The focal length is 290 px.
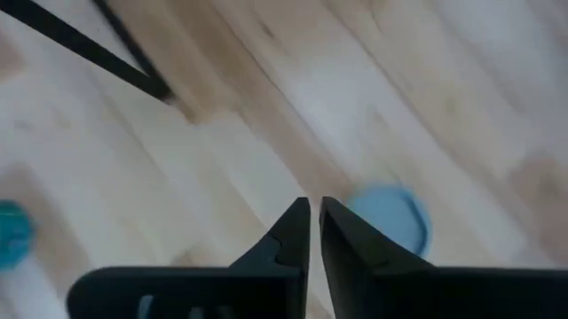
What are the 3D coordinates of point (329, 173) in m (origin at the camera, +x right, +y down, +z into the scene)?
(0.037, 0.010, 0.238)

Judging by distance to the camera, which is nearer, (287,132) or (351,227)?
(351,227)

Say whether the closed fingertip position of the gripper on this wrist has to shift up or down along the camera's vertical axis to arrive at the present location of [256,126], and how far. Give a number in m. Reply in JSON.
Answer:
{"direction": "up", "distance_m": 0.048}

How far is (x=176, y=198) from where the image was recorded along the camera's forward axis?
241 mm

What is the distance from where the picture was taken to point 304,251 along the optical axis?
0.213 feet

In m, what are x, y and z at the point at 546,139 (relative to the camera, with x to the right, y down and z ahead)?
(0.213, -0.018, 0.232)

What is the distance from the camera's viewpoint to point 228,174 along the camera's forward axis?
0.24 m

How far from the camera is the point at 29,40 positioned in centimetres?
25.4

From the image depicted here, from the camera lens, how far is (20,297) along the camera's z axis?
0.24 meters

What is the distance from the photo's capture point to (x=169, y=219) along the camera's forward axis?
0.790 feet

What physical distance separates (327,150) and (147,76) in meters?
0.15

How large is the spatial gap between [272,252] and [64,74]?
28.6cm

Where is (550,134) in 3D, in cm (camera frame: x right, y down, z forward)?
(21.7, -2.2, 23.2)

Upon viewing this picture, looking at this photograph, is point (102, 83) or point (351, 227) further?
point (102, 83)

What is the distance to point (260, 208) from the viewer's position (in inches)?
9.38

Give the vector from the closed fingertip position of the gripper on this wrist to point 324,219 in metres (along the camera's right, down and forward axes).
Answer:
(0.001, -0.001, -0.021)

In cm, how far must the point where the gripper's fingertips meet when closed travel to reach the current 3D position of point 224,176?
14.6

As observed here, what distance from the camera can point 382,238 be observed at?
2.76 inches

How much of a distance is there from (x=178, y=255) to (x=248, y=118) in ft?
0.42

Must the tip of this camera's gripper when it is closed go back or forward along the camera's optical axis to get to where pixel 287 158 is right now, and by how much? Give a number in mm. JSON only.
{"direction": "forward", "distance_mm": 131}

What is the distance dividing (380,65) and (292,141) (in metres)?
0.10

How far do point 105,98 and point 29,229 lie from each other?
0.13 metres

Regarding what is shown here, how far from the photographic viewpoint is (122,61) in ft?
0.60

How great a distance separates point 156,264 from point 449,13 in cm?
32.6
